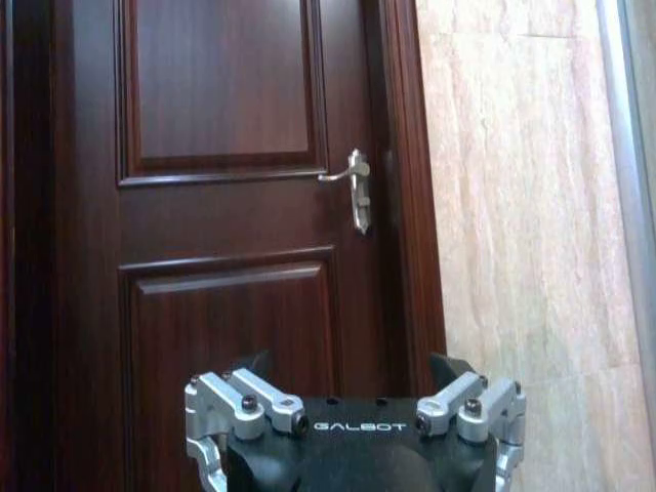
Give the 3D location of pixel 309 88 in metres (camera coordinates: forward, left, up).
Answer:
(0.771, 0.059, 0.277)

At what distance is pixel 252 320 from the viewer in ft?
2.306

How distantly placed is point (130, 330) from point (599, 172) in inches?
41.98

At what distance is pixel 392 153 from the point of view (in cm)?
70.6

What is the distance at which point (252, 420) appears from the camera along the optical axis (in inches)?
5.18

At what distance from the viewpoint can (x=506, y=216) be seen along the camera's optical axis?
0.725 m

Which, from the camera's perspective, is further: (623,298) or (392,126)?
(623,298)

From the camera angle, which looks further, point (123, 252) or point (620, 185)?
point (620, 185)

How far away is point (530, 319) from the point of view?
28.04 inches

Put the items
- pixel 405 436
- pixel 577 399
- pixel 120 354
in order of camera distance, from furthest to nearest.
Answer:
pixel 577 399 > pixel 120 354 > pixel 405 436

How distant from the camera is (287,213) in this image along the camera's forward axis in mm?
735

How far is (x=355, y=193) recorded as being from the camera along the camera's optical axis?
2.472ft

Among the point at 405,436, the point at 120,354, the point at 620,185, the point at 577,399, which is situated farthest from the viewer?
the point at 620,185

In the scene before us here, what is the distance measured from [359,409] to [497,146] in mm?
730

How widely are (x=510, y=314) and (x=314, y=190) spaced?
1.536 feet

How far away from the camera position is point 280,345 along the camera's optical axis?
2.327 ft

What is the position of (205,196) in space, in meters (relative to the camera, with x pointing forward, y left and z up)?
(0.706, 0.274, 0.083)

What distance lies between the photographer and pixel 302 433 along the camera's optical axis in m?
0.127

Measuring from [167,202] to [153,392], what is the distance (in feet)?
0.944

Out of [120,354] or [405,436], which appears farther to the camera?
[120,354]

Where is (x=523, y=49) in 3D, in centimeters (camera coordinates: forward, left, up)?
(77.4, -43.9, 34.7)

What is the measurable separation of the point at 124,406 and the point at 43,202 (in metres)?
0.325

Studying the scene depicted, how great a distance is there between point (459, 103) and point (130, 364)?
794mm
